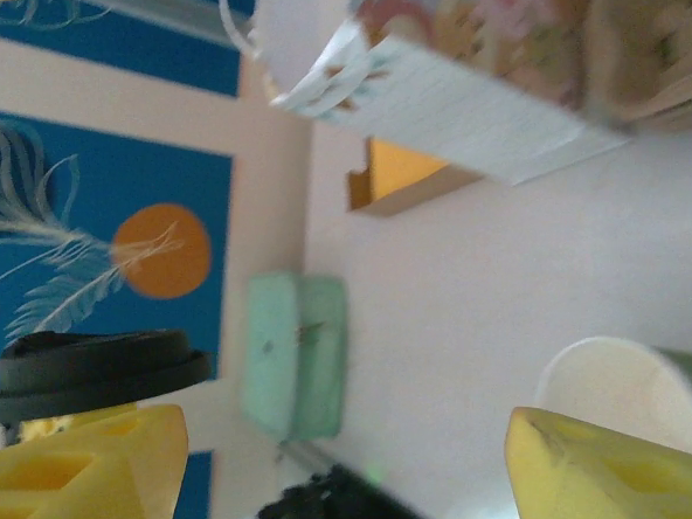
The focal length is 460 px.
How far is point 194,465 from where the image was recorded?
0.796 metres

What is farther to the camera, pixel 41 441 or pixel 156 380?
pixel 156 380

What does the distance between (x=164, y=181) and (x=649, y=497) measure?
82.7 centimetres

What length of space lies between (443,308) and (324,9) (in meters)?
0.361

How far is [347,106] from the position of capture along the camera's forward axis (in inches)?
11.88

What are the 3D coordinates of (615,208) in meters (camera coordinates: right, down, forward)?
(0.215, -0.041, 0.367)

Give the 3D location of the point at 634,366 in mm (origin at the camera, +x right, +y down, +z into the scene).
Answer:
(172, 64, 274)

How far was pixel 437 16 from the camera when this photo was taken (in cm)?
24.8

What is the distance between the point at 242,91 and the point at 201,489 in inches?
28.77

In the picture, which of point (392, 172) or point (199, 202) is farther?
point (199, 202)

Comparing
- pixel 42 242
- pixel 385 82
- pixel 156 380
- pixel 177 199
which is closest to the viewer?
pixel 156 380

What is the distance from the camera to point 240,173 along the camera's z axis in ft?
2.824

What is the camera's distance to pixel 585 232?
38.8 centimetres

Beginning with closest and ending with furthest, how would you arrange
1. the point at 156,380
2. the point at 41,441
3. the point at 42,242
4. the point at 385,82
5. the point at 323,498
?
the point at 41,441 → the point at 156,380 → the point at 385,82 → the point at 323,498 → the point at 42,242

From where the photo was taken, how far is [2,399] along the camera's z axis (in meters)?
0.152

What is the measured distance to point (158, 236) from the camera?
781 millimetres

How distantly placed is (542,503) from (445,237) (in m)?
0.467

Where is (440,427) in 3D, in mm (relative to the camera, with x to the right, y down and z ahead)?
(106, 189, 515)

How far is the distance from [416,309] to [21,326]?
0.586m

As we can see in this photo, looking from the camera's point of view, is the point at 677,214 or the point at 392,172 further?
the point at 392,172

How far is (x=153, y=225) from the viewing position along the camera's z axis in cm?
77.8

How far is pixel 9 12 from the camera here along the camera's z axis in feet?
2.243

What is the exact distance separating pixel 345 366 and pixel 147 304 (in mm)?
352
